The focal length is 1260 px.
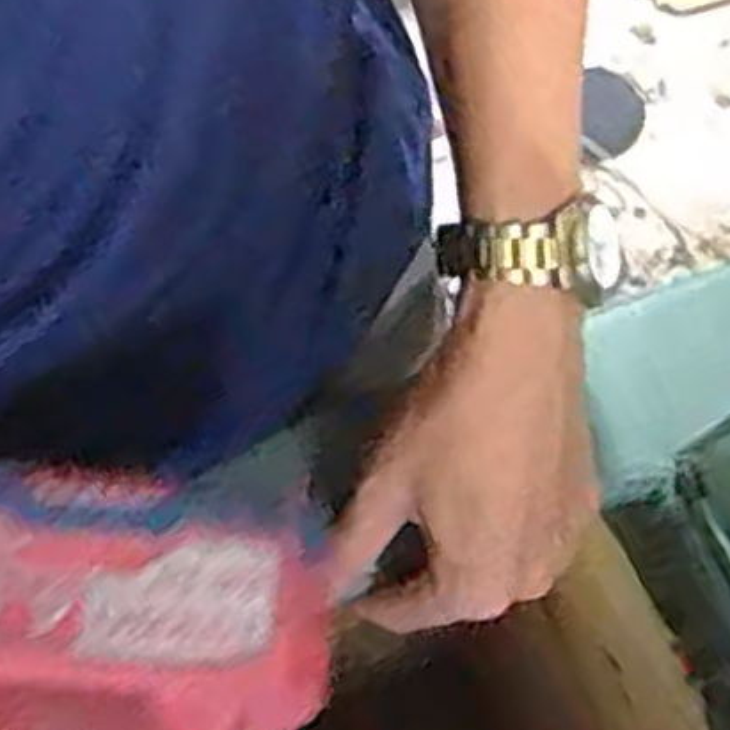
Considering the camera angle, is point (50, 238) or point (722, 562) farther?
point (722, 562)

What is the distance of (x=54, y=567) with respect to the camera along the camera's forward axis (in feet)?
1.01

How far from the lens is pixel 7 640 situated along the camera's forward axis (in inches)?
11.90

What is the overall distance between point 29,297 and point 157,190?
0.148 feet

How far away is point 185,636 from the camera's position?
307mm

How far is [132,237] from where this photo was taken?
1.127ft

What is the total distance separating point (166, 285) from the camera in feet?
1.22

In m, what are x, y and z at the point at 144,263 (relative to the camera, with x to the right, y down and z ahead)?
(-0.062, -0.029, 0.356)

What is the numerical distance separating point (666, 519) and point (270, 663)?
235 millimetres

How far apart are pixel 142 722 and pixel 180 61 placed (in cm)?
16.1

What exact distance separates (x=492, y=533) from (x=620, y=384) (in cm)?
10.0

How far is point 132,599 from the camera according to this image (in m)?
0.31

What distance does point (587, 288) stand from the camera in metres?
0.41

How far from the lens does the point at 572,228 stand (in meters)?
0.40

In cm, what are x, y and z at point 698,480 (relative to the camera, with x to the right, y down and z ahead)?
(12.2, 4.2, 46.5)

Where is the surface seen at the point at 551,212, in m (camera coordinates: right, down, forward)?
(0.059, -0.049, 0.397)

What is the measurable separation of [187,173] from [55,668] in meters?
0.13

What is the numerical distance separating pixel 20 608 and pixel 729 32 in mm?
1334

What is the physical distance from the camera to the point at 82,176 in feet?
1.03
